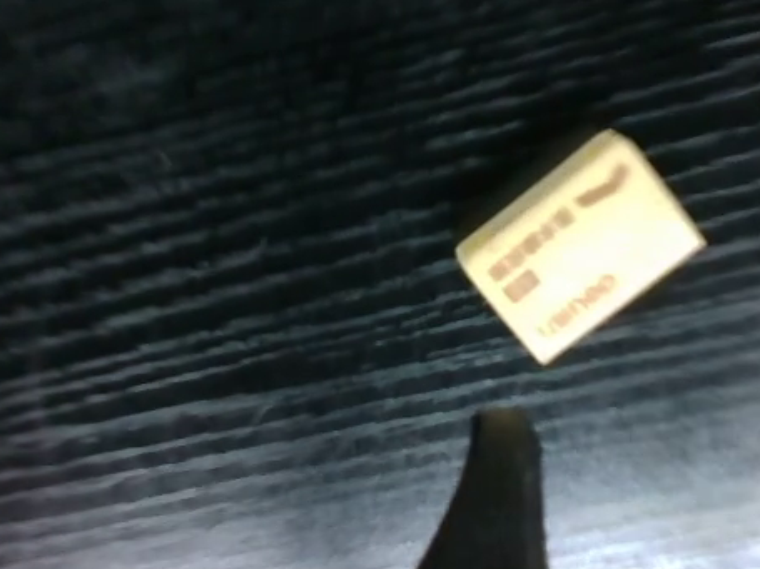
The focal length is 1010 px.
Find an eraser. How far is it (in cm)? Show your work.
Location: (587, 237)
Edge pixels: (494, 308), (662, 180)
Apparent span = √((662 - 494)² + (308 - 180)²) = 211 px
Real span ≈ 3.4 cm
Depth = focal length × real span / apparent span = 1010 × 3.4 / 211 = 16.3 cm
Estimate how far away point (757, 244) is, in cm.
17.9
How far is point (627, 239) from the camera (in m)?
0.162
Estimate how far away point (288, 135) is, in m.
0.174
